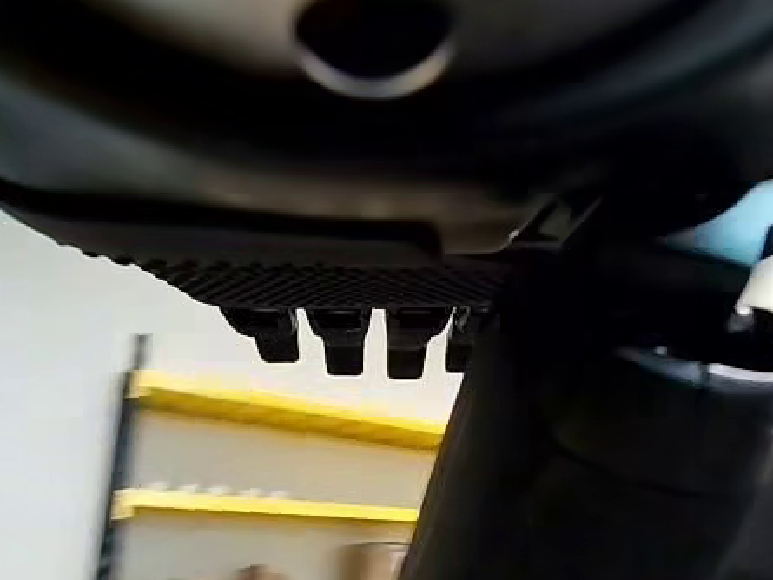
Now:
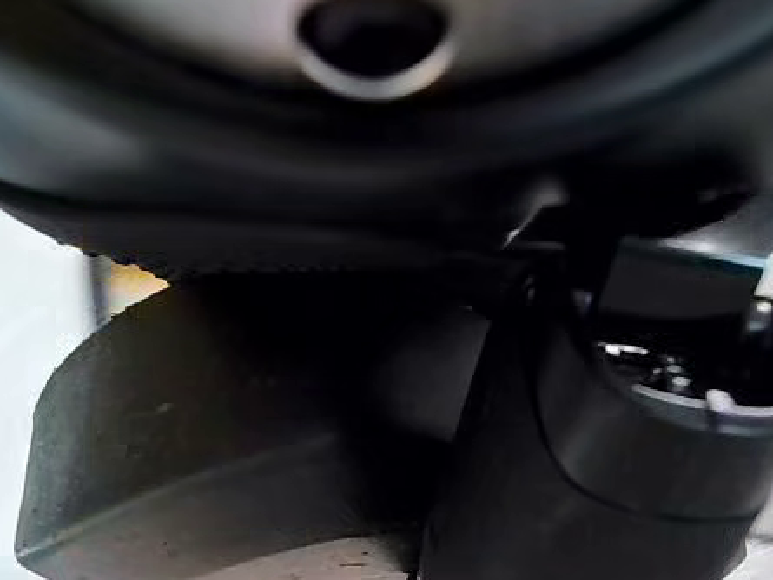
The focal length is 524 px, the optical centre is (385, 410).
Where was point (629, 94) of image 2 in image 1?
on the gripper
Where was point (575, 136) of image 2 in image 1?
on the gripper
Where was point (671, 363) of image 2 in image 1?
on the gripper
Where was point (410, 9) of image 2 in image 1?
on the gripper
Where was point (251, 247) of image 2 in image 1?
on the gripper
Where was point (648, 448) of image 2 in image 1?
on the gripper
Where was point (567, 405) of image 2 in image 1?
on the gripper
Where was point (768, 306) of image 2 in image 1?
on the gripper
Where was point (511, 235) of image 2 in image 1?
on the gripper
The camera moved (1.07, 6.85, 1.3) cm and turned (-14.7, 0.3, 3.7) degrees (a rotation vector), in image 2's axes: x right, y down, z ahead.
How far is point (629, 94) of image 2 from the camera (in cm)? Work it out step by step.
In image 1: it moves with the camera, so can't triangulate
Estimated depth: about 5.1 cm
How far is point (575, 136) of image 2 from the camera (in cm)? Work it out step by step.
In image 1: it moves with the camera, so can't triangulate
Estimated depth: about 5.4 cm
